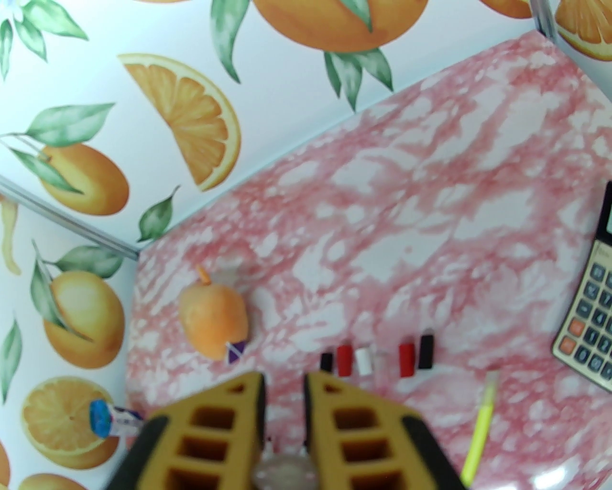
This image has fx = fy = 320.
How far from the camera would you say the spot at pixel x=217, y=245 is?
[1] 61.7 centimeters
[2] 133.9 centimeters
1

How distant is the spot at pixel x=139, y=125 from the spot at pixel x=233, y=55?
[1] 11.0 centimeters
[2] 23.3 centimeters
2

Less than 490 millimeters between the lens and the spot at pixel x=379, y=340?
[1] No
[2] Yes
2

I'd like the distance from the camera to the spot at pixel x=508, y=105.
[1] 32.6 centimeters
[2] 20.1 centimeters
1

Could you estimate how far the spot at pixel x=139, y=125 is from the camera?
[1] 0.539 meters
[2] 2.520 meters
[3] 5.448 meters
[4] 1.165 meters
1

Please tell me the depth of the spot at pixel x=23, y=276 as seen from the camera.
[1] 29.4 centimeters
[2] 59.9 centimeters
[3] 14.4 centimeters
2

